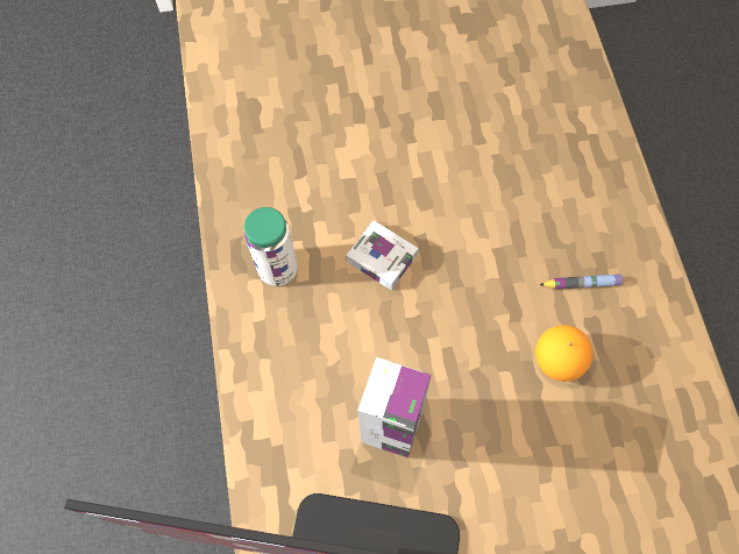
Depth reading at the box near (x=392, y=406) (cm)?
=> Maybe 89.1 cm.
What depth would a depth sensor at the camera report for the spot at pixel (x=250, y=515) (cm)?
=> Depth: 104.0 cm.
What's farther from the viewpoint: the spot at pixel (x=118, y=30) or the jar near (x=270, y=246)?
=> The farther one is the spot at pixel (x=118, y=30).
